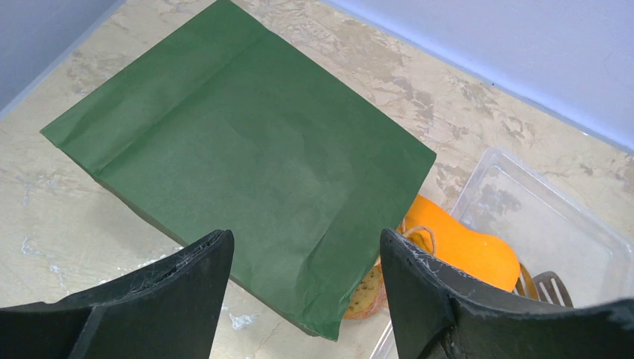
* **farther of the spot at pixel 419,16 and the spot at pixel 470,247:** spot at pixel 419,16
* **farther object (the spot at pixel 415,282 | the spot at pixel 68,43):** spot at pixel 68,43
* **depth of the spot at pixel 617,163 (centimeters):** 50.7
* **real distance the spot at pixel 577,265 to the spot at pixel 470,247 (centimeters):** 20.6
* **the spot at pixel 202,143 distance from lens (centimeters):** 26.1
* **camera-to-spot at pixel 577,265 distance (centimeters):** 42.3
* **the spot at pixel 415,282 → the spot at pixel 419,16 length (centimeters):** 50.1
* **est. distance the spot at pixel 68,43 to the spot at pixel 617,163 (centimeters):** 80.4
